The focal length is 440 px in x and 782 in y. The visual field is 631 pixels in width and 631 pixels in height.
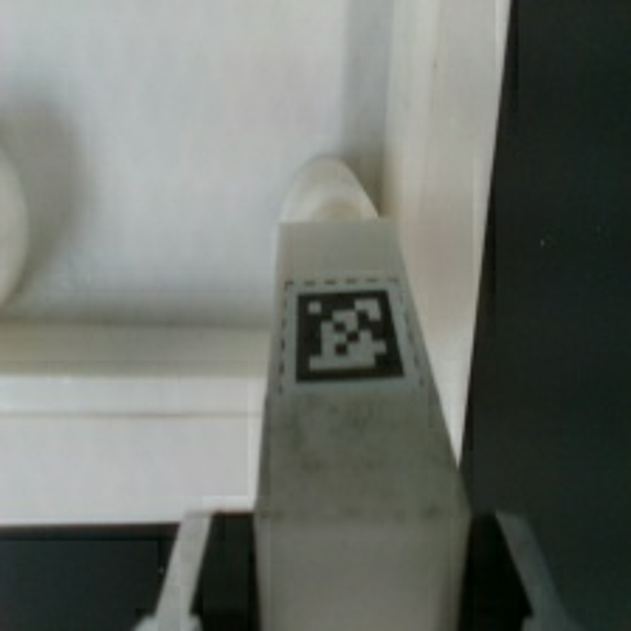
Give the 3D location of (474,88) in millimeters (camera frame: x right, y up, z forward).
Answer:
(45, 37, 131)

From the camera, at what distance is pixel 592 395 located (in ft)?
0.616

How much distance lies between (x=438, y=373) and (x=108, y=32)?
123mm

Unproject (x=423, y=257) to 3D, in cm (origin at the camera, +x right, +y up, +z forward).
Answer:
(3.2, 0.9, 13.9)

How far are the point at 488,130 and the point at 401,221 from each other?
0.097ft

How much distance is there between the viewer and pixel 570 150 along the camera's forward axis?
0.550 ft

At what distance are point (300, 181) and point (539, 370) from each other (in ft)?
0.358

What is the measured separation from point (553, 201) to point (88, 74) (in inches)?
6.57

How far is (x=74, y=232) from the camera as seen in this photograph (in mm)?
152

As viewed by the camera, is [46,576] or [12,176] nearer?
[12,176]

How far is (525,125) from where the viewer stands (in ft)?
0.537

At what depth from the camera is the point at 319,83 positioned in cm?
15.2

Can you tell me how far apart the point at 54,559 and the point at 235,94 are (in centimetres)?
12.3

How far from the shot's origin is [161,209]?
6.07 inches

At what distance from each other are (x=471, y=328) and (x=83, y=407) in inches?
4.79

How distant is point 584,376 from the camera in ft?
0.608

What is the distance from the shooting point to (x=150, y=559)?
0.586 feet

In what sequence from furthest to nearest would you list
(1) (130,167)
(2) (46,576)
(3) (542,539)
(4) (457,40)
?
(3) (542,539) > (2) (46,576) > (1) (130,167) > (4) (457,40)

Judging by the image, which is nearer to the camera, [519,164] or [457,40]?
[457,40]

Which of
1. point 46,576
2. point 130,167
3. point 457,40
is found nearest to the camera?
point 457,40

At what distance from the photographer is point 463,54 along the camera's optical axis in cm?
12.9

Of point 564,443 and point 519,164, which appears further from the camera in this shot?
point 564,443

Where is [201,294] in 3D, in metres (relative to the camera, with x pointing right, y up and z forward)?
(-0.043, 0.003, 0.161)
